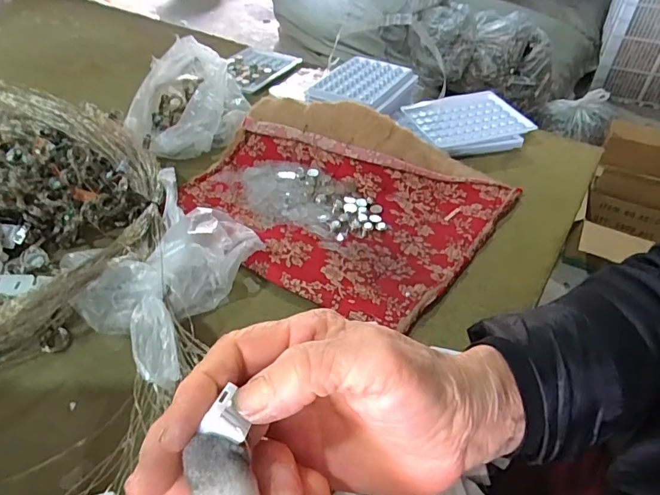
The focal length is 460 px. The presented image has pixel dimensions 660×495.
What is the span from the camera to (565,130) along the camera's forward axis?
163.9cm

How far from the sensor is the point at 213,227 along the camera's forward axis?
0.34m

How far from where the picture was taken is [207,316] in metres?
0.35

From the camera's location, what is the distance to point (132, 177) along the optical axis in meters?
0.41

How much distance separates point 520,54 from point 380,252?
4.713 ft

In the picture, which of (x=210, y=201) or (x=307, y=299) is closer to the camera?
(x=307, y=299)

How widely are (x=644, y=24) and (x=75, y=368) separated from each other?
2.78 meters

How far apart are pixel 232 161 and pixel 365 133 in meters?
0.14

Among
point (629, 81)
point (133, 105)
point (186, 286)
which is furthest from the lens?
point (629, 81)

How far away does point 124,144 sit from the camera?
0.44 metres

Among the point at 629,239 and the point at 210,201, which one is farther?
the point at 629,239

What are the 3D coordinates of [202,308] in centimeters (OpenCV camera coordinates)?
(-9.5, 4.6, 34.4)

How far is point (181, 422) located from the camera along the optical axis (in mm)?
163

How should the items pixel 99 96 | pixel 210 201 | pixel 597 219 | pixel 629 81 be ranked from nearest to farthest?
pixel 210 201 → pixel 99 96 → pixel 597 219 → pixel 629 81

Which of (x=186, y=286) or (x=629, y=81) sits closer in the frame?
(x=186, y=286)

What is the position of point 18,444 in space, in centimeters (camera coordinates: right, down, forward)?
(-18.3, 11.6, 27.2)

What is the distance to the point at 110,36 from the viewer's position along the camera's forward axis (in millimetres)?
765

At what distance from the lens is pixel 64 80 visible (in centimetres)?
66.2

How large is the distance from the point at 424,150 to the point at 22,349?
0.38 metres

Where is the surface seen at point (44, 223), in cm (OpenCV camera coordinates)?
(-24.4, -2.0, 39.4)

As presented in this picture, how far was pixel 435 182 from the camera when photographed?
459 millimetres

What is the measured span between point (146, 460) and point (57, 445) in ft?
0.49

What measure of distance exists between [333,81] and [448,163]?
7.35 inches
